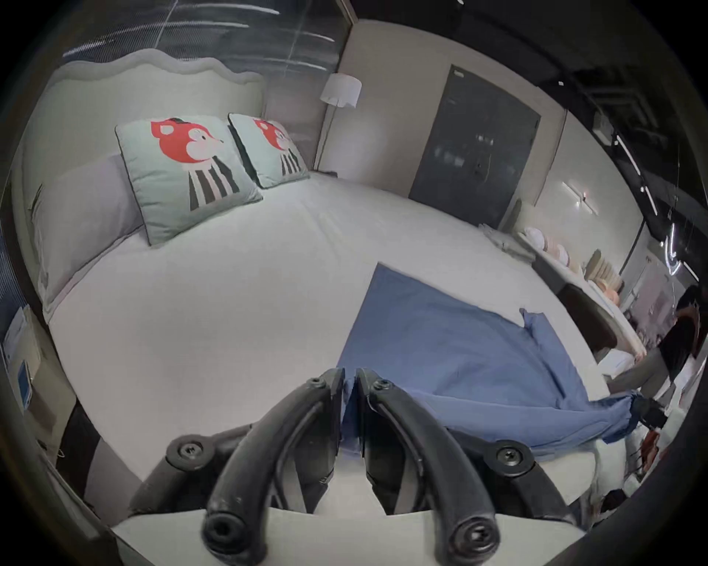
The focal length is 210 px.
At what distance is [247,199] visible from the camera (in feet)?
1.909

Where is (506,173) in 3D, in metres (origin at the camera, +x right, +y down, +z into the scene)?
(2.103, -1.521, 2.153)

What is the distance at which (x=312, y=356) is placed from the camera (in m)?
0.265

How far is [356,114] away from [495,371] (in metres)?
2.943

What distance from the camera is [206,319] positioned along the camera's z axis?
10.05 inches

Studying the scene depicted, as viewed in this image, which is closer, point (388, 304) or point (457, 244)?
point (388, 304)

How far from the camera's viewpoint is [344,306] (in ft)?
1.160

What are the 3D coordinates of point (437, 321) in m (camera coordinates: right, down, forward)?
(0.157, 0.074, 0.375)

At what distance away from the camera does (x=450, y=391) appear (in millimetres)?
260

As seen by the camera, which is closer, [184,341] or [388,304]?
[184,341]

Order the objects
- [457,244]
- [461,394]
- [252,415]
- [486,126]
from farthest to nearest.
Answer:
[486,126] → [457,244] → [461,394] → [252,415]

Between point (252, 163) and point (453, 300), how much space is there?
2.915 ft

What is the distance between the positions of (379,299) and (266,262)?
0.762 ft

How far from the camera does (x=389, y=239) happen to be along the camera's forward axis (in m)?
0.626

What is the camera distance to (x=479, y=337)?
1.198 ft

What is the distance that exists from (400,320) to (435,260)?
0.320m

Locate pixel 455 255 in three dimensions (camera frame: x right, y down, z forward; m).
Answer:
(0.353, -0.094, 0.679)

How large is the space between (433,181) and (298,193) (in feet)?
7.683

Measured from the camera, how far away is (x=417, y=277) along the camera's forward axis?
0.485 meters

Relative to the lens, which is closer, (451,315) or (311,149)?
(451,315)

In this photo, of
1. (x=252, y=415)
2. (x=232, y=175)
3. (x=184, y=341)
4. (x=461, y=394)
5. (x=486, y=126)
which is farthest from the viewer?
(x=486, y=126)

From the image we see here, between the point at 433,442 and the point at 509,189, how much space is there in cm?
339.6

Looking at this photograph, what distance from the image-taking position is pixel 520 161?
1.989 meters
